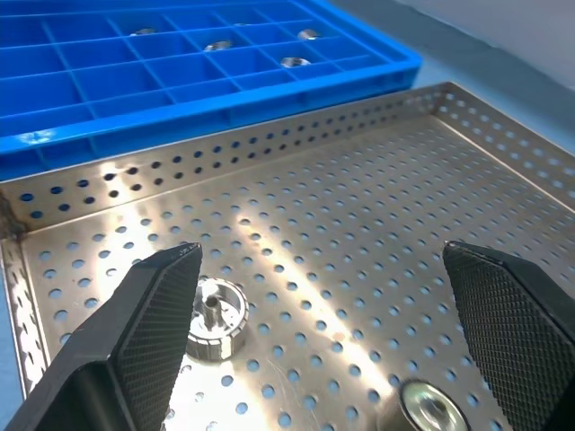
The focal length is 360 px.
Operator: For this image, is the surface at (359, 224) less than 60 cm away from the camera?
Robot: yes
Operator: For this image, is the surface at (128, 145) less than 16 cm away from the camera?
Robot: no
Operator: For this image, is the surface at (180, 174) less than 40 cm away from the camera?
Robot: yes
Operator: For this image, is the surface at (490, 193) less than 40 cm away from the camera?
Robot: yes
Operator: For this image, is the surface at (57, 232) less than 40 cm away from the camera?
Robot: yes
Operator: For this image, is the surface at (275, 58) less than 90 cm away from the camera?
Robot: yes
